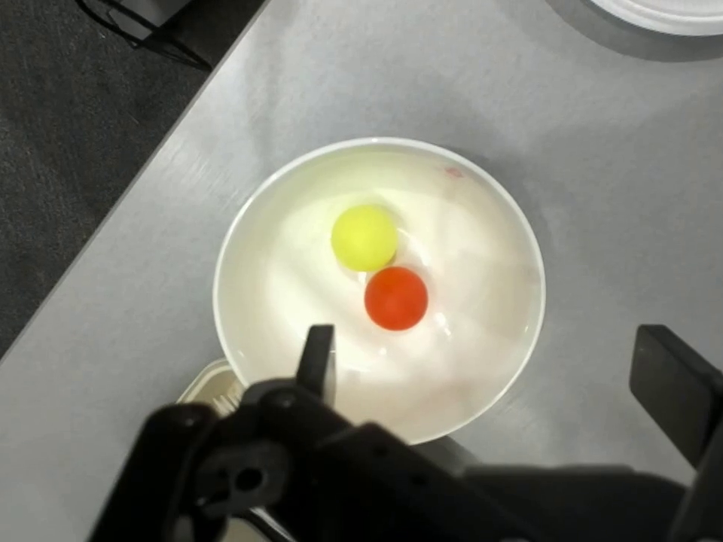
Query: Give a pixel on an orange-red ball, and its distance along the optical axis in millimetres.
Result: 396,297, 328 mm
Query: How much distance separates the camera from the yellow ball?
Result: about 316 mm
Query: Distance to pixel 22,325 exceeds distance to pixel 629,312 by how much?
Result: about 872 mm
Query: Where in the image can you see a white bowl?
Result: 485,285
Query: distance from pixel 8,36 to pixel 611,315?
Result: about 1157 mm
